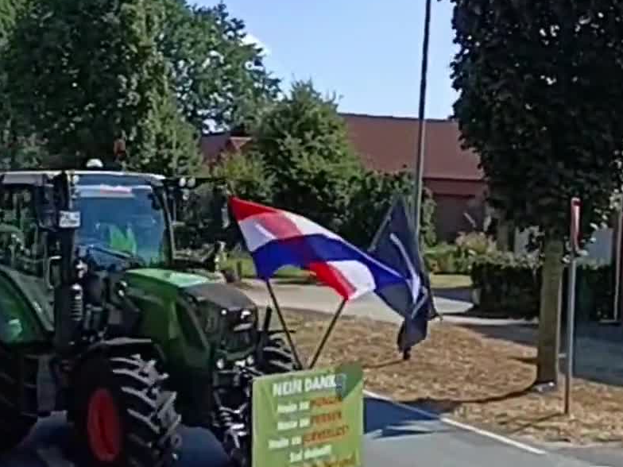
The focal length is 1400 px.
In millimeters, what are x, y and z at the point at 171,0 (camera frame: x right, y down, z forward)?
(-7536, -12534, 75100)

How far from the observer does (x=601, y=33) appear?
17.2 meters

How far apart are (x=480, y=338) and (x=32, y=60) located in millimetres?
22254

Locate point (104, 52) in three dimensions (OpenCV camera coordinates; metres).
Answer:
(-6.22, -5.46, 41.91)

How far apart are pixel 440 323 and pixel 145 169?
16961 millimetres

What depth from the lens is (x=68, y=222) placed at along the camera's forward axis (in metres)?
12.2

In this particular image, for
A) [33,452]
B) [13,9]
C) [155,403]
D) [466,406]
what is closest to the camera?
[155,403]

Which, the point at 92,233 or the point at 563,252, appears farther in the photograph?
the point at 563,252

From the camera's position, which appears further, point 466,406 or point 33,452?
point 466,406

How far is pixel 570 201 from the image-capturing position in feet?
56.6

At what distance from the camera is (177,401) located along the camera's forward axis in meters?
11.7

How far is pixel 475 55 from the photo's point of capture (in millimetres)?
17725

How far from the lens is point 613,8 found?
56.2 feet

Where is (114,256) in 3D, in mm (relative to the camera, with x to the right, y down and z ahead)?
(-1809, 207, 12762)

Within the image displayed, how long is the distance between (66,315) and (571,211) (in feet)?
23.4

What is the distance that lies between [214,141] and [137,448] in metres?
66.3

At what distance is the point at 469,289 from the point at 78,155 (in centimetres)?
1247

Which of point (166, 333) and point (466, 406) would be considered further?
point (466, 406)

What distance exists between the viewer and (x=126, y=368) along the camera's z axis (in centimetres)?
1122

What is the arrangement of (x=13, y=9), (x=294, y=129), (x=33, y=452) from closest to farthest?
(x=33, y=452)
(x=294, y=129)
(x=13, y=9)

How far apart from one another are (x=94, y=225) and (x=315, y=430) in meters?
2.89

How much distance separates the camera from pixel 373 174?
4578cm

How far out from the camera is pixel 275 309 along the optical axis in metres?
13.6
